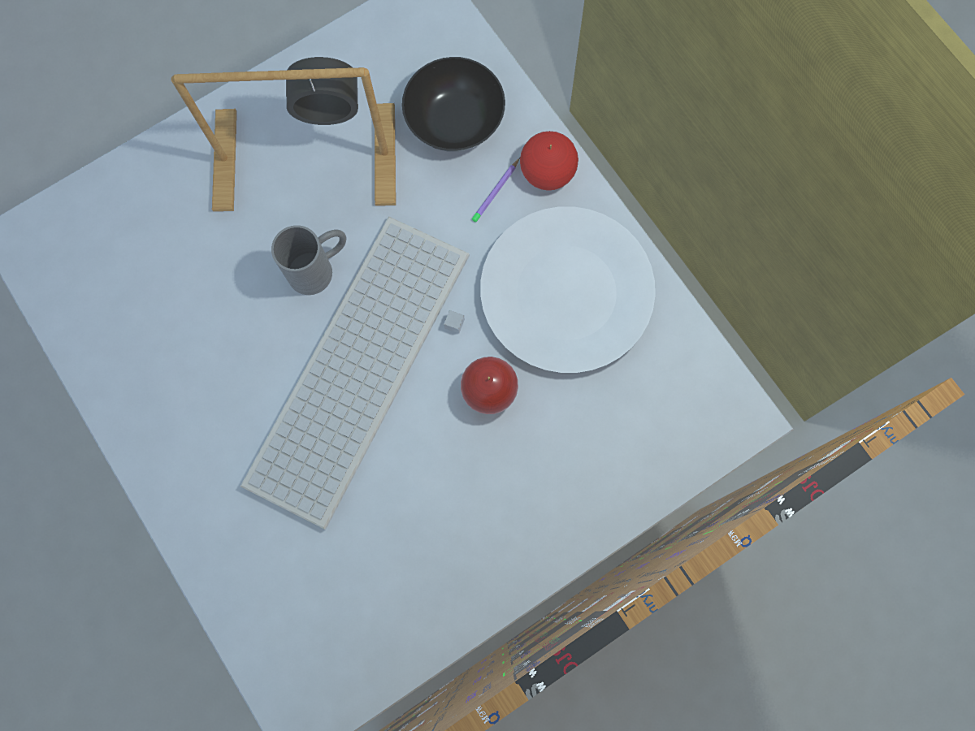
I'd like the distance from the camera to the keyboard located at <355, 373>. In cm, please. about 139 cm
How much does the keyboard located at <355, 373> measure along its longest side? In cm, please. about 43 cm
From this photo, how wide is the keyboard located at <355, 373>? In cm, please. about 13 cm
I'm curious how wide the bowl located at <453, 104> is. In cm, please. about 15 cm
